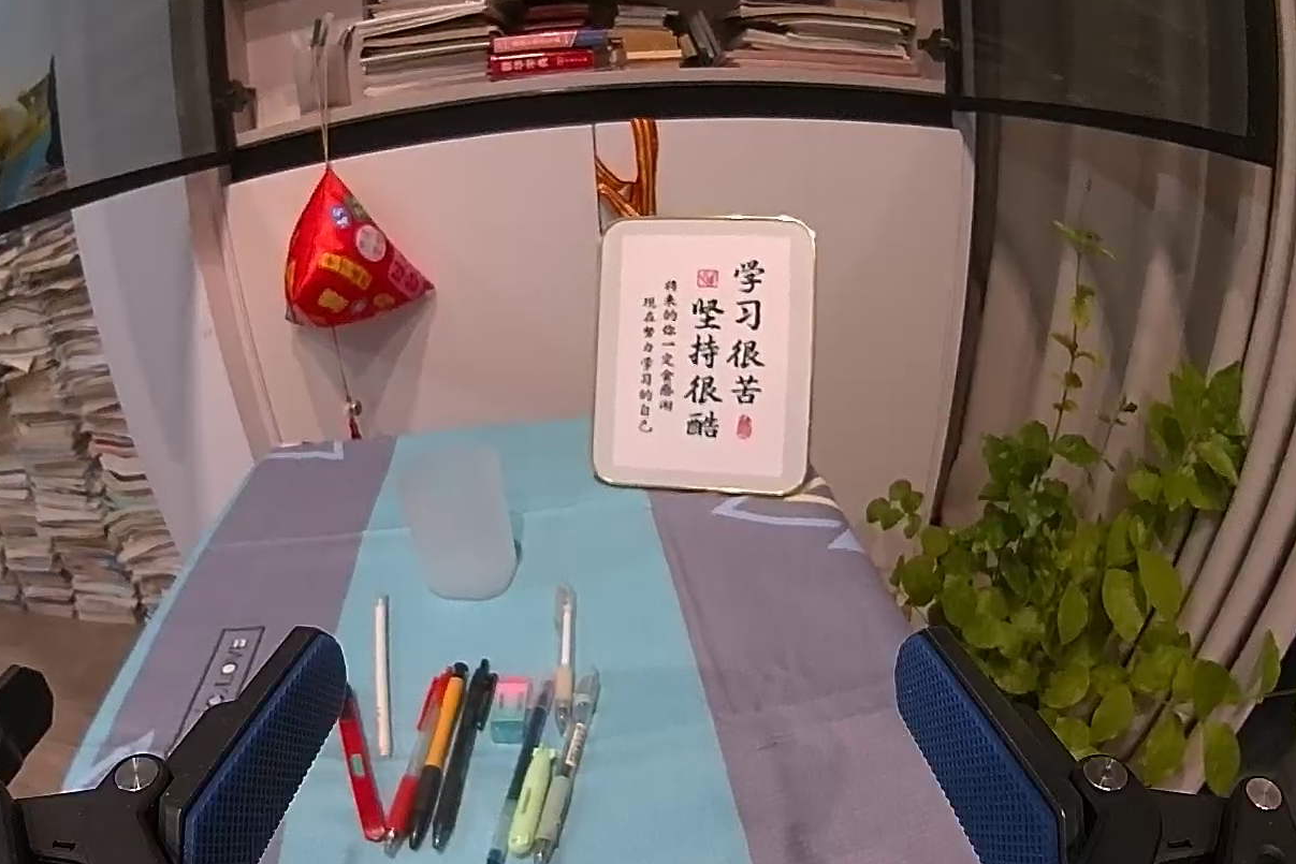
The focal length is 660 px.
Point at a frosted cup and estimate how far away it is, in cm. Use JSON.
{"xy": [452, 487], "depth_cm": 42.4}
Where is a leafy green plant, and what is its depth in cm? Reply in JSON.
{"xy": [1060, 589], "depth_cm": 57.8}
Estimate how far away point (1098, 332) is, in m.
0.680
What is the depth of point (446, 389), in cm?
90.4
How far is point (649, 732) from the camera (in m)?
0.352
